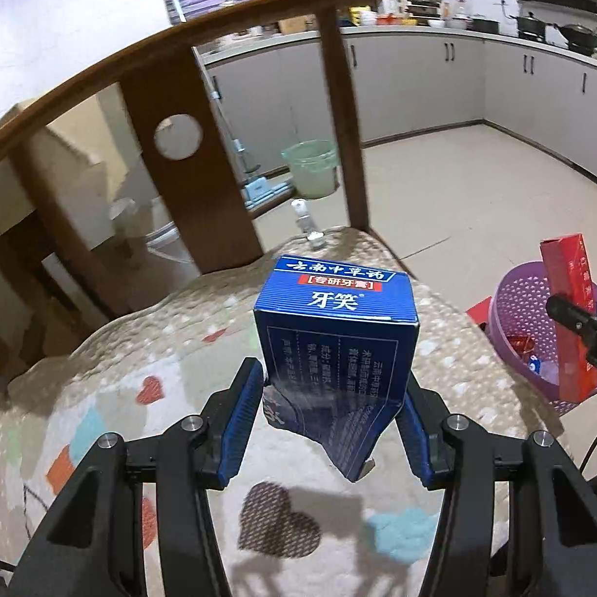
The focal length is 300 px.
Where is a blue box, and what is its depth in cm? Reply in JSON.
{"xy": [335, 348], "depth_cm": 8.3}
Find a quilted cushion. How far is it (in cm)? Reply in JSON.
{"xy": [172, 353], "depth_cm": 34.2}
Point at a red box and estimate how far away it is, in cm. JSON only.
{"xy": [568, 270], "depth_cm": 16.6}
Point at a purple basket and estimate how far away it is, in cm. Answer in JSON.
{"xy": [513, 304], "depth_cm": 41.1}
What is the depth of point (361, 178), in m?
0.356
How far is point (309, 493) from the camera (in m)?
0.211
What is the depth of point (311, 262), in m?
0.096
